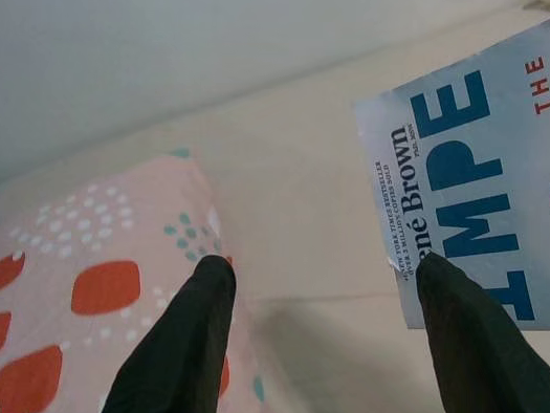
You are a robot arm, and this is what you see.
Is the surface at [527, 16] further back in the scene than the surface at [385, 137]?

Yes

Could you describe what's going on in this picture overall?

Two dark gripper fingers reach in from the bottom over a pale surface. A light blue book with large dark blue letters lies on the right, and a pink item with white, red and teal markings is on the left. A plain, pale greyish area runs across the top.

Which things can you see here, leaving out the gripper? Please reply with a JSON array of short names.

["book", "patterned pink fabric item", "pale surface"]

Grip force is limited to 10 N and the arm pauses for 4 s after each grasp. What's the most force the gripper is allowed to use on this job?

The grip force is limited to 10 N.

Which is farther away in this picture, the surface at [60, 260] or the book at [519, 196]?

The surface at [60, 260]

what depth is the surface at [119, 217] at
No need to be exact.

449 mm

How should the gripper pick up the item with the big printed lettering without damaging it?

Grip it gently by an edge, keeping it closed so the cover and pages don't bend or tear.

